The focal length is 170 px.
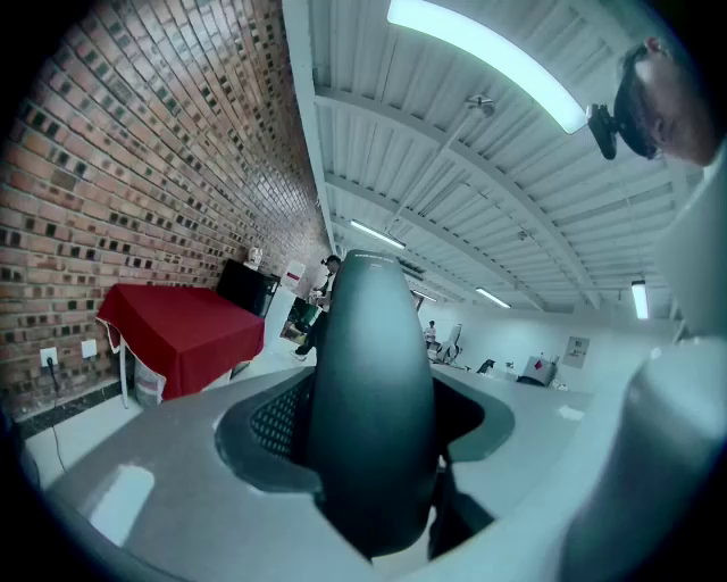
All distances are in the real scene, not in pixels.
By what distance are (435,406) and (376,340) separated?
0.049m

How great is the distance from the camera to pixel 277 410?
6.3cm

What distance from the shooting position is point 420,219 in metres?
3.137

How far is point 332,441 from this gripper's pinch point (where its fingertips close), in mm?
58

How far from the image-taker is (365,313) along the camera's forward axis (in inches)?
4.02

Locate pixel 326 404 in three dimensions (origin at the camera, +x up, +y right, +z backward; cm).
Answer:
(-5.5, -1.9, -7.0)

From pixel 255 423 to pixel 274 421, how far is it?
0.014 m

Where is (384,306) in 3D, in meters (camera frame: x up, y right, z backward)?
(-0.012, 0.011, -0.106)

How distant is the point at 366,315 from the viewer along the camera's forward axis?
0.332 feet

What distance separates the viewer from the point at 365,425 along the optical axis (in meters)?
0.065

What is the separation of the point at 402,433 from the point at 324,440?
1.40 inches

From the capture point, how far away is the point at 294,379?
7.8 cm

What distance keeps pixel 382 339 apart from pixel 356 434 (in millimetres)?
50

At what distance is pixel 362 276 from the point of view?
11.6 cm

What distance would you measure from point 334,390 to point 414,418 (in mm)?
41

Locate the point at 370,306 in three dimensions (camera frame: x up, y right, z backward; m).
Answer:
(-0.012, 0.003, -0.105)

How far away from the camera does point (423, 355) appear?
0.307ft

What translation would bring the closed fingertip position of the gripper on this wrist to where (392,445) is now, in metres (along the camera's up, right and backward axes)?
(-0.018, 0.004, 0.050)

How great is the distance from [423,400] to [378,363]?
0.100ft

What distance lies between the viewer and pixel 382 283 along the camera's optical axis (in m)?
0.115
